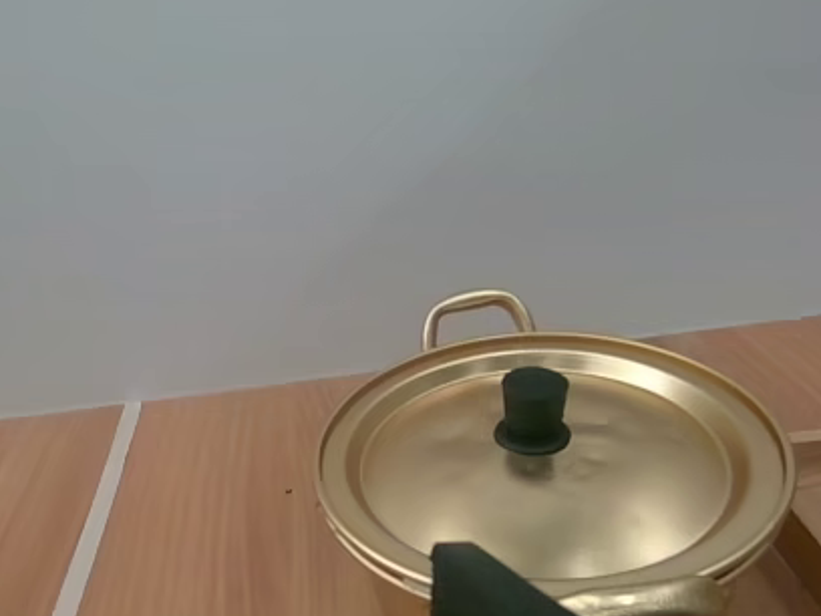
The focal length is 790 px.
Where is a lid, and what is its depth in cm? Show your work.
Position in the image: (600, 462)
Endpoints: (347, 401), (759, 550)
Size in pixels = sqrt((759 - 347)^2 + (550 - 401)^2) = 438 px
True size ≈ 16.7 cm
Depth = focal length * true size / size in pixels = 790 * 16.7 / 438 = 30.1 cm
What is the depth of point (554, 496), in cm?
27.3
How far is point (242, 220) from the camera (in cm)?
45.8
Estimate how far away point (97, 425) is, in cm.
51.0
